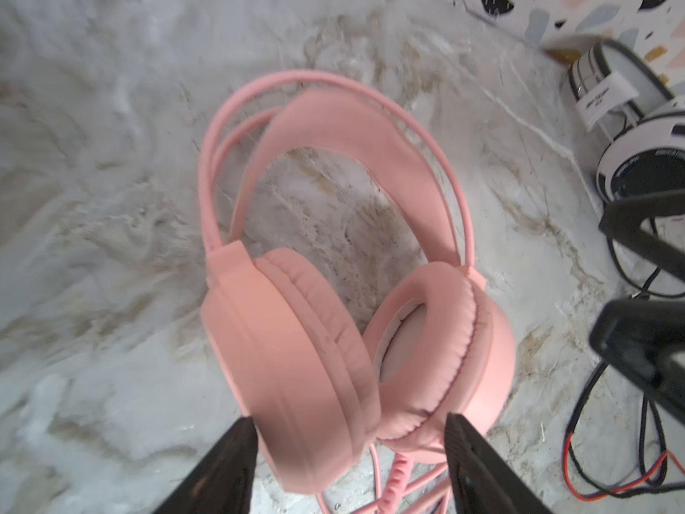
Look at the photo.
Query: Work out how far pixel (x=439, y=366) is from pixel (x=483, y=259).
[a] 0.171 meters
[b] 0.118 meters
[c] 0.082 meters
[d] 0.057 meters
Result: a
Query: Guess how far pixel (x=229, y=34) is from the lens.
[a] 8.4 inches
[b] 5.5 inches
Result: a
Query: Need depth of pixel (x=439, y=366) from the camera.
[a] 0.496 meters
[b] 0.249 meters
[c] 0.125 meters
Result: c
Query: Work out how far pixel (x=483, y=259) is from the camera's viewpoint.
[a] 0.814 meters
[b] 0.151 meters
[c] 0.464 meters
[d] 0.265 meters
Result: d
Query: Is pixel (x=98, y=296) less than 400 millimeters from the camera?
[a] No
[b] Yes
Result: b
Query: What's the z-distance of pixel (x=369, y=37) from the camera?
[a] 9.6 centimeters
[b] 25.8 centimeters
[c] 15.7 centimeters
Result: b
